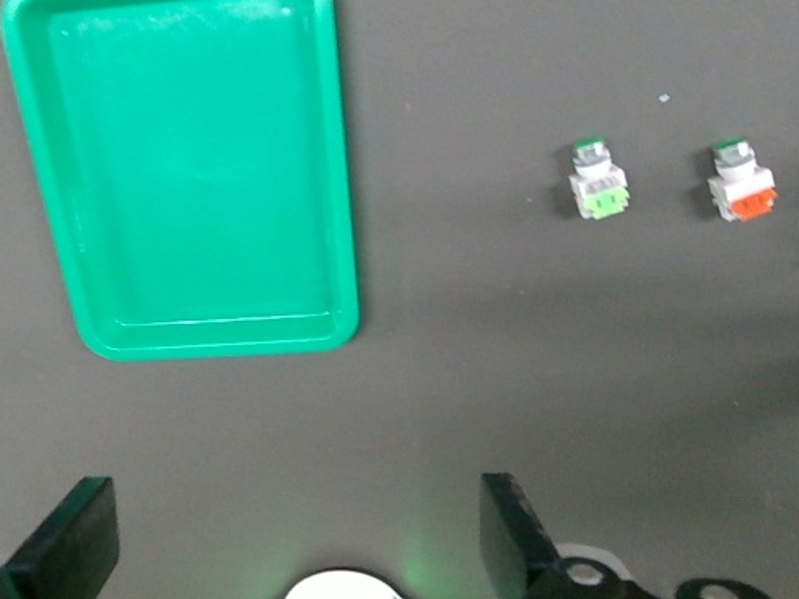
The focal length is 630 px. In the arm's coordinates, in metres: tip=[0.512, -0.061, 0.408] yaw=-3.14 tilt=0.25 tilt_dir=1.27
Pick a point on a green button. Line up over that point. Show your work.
Green button: at (599, 184)
Where the gripper would land: (363, 195)
Gap right in the picture ≈ 0.195 m
Gap up in the picture ≈ 0.014 m
Picture right, in the arm's axes = (cos(yaw), sin(yaw)) = (cos(-3.14), sin(-3.14)) = (-1.000, -0.002)
Picture up, in the arm's axes = (-sin(yaw), cos(yaw)) = (0.002, -1.000)
Move = gap right × picture right + gap up × picture up = 0.195 × (-1.000, -0.002) + 0.014 × (0.002, -1.000) = (-0.195, -0.014) m
Goal = tip + move = (0.512, -0.061) + (-0.195, -0.014) = (0.317, -0.075) m
Distance to move = √((-0.195)² + (-0.014)²) = 0.196 m
Lined up already (within 0.02 m)? 0.196 ≥ 0.02, so no
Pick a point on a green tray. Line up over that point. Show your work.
Green tray: at (192, 161)
Where the gripper would land: (363, 195)
Gap right in the picture ≈ -0.148 m
Gap up in the picture ≈ 0.032 m
Picture right, in the arm's axes = (cos(yaw), sin(yaw)) = (cos(-3.14), sin(-3.14)) = (-1.000, -0.002)
Picture up, in the arm's axes = (-sin(yaw), cos(yaw)) = (0.002, -1.000)
Move = gap right × picture right + gap up × picture up = -0.148 × (-1.000, -0.002) + 0.032 × (0.002, -1.000) = (0.148, -0.032) m
Goal = tip + move = (0.512, -0.061) + (0.148, -0.032) = (0.660, -0.093) m
Distance to move = √(0.148² + (-0.032)²) = 0.151 m
Lined up already (within 0.02 m)? 0.151 ≥ 0.02, so no
